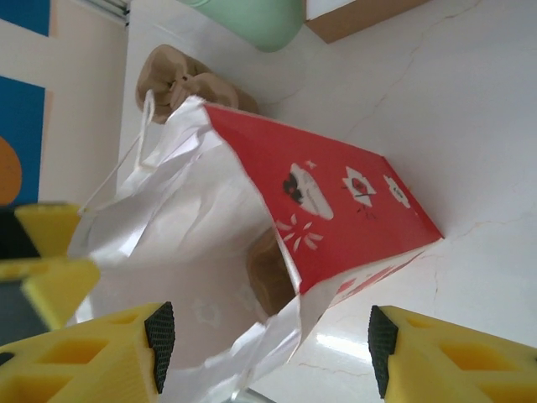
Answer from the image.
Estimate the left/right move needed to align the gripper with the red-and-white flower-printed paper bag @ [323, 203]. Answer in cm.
right by 2.8
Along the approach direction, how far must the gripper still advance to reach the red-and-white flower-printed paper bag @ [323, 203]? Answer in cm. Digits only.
8.9
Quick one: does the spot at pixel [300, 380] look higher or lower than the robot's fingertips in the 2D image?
lower
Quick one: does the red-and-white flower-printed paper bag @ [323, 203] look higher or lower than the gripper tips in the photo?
higher
